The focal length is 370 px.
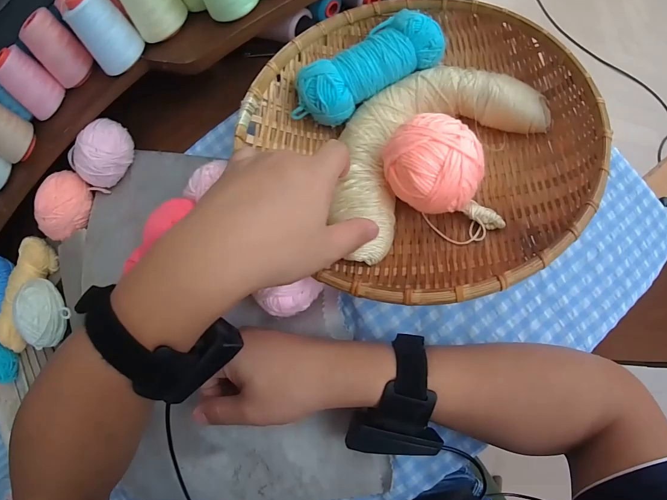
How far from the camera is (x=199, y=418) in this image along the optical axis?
0.846 feet

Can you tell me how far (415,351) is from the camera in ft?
0.818

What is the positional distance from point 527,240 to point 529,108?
0.121 meters

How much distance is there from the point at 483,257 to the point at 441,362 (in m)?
0.095

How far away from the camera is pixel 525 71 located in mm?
299

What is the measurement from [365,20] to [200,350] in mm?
334

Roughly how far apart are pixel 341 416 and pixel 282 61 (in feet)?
1.053

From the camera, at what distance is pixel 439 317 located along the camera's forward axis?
0.985 feet

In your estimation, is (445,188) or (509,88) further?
(509,88)

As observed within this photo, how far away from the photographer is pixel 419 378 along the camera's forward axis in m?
0.231

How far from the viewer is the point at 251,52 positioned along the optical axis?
1.353 ft

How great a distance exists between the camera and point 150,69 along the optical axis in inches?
13.45

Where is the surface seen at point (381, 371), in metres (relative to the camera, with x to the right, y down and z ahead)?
(0.030, 0.080, 0.233)

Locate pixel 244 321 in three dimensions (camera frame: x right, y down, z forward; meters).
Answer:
(-0.082, 0.066, 0.330)

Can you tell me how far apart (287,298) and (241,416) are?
3.75 inches

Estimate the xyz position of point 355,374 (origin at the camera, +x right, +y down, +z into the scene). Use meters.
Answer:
(0.013, 0.082, 0.234)

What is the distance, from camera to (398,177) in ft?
0.894

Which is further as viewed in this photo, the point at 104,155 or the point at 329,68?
the point at 104,155

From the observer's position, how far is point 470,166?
0.254 m

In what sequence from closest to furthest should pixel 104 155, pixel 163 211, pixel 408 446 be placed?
pixel 408 446
pixel 163 211
pixel 104 155

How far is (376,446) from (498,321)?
5.65 inches

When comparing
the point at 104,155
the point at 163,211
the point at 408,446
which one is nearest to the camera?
the point at 408,446

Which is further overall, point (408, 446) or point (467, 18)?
point (467, 18)
